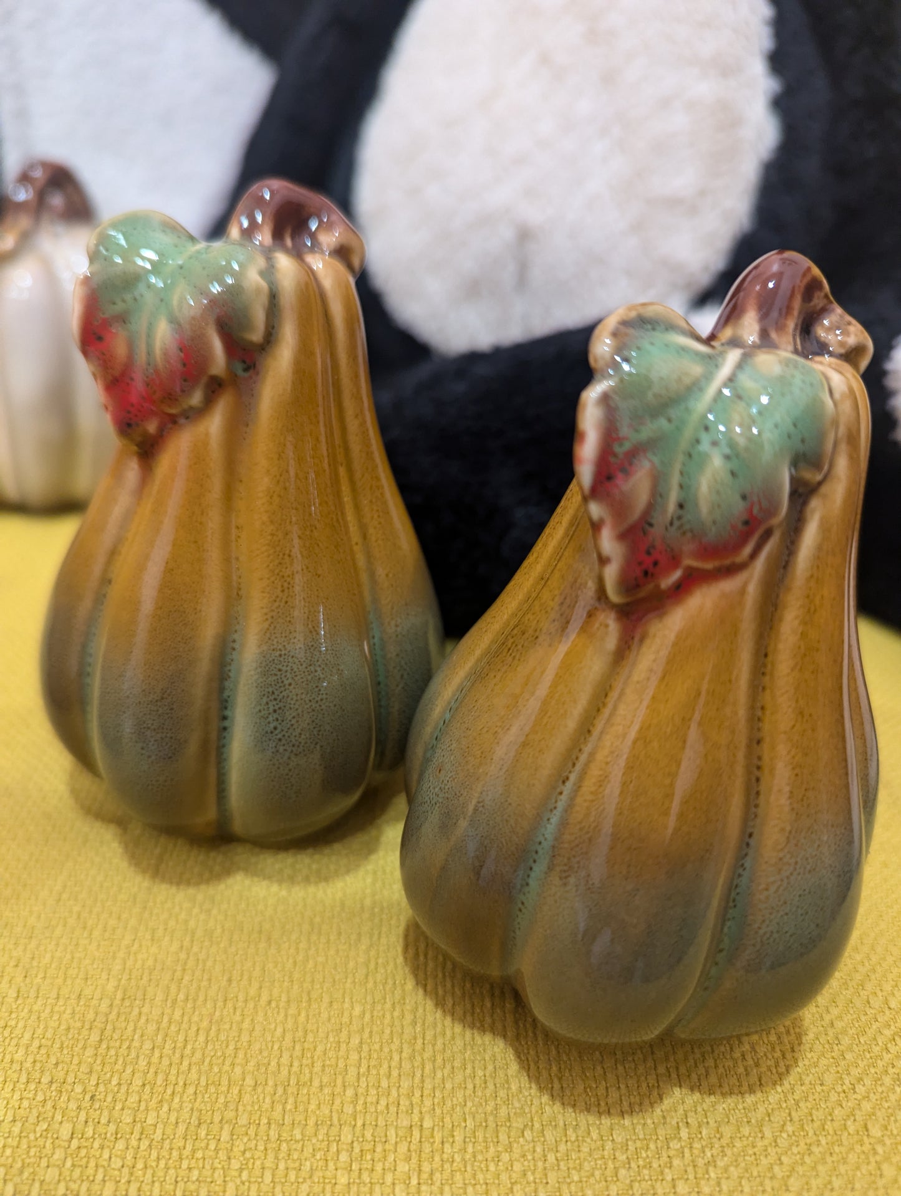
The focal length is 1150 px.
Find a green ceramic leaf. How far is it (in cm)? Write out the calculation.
Position in the image: (691, 447)
Edge pixels: (611, 598), (741, 349)
Span in the image = √((741 − 611)² + (598 − 349)²) = 281 px
True span ≈ 3.3 cm
Distance from the camera = focal length × true span / span in the image = 1150 × 3.3 / 281 = 13.5 cm
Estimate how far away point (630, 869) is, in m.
0.142
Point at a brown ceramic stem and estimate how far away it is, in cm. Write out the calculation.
Position in the image: (790, 313)
Edge pixels: (729, 292), (871, 342)
Span in the image = √((871 − 729)² + (342 − 292)²) = 151 px
True span ≈ 2.0 cm
Distance from the camera = focal length × true span / span in the image = 1150 × 2.0 / 151 = 15.2 cm
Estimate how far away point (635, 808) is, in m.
0.141
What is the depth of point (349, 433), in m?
0.181
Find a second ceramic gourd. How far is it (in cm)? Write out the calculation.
Position in the image: (670, 690)
Edge pixels: (587, 1037), (778, 253)
Span in the image = √((778 − 587)² + (1037 − 253)²) = 807 px
True span ≈ 10.1 cm
Distance from the camera = focal length × true span / span in the image = 1150 × 10.1 / 807 = 14.4 cm
